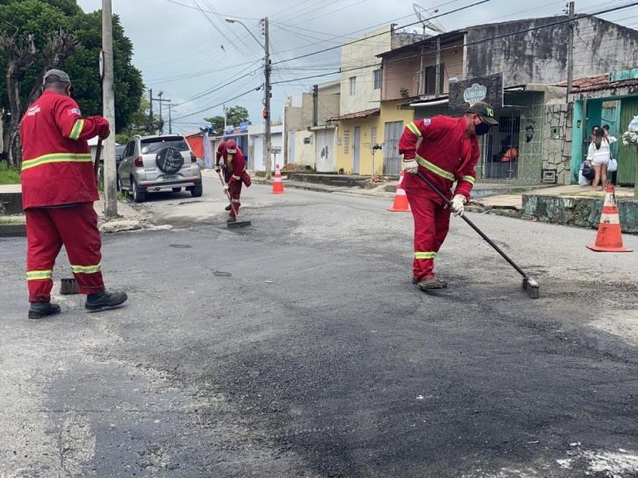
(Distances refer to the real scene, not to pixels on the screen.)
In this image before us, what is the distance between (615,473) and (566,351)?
1.59 m

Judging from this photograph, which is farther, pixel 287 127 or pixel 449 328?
pixel 287 127

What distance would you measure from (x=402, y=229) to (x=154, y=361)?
6.50 meters

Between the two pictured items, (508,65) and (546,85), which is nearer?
(546,85)

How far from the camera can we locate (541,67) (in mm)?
26155

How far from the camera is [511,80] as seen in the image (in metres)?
26.1

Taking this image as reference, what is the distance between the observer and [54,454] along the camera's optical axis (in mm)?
2901

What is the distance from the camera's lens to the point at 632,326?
479 cm

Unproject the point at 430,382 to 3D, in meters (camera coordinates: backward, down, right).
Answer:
(-3.67, 0.77, 0.59)

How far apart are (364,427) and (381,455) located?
0.28 metres

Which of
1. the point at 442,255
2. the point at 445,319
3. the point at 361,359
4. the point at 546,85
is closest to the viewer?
the point at 361,359

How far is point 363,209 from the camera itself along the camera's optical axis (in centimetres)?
1327

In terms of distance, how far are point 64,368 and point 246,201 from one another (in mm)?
11524

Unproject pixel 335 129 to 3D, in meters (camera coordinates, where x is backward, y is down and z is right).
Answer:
(-36.29, -5.81, 0.86)

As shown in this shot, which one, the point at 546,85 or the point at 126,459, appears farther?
the point at 546,85

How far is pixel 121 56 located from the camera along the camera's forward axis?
26.4 m

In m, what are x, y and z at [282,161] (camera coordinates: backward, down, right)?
(-44.80, -5.10, -2.42)

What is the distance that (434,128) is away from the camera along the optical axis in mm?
6135

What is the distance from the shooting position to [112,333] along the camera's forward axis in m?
4.77

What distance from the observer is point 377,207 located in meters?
14.6

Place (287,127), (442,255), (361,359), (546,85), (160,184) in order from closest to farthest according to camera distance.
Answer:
(361,359)
(442,255)
(160,184)
(546,85)
(287,127)

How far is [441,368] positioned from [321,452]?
1.20 meters

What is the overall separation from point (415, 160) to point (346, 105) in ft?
99.8
